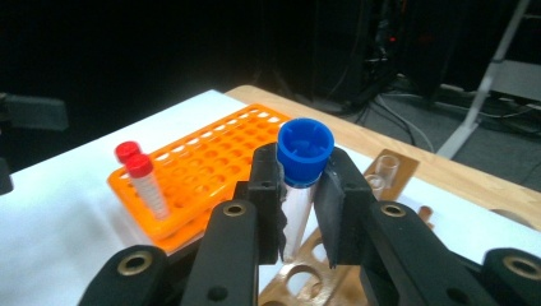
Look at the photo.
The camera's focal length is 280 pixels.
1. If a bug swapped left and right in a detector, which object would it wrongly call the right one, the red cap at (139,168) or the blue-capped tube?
The red cap
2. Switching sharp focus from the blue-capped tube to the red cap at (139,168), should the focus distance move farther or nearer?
Farther
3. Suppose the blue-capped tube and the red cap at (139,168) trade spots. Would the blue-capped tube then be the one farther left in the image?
Yes
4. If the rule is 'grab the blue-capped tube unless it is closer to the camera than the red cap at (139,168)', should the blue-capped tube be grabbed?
No
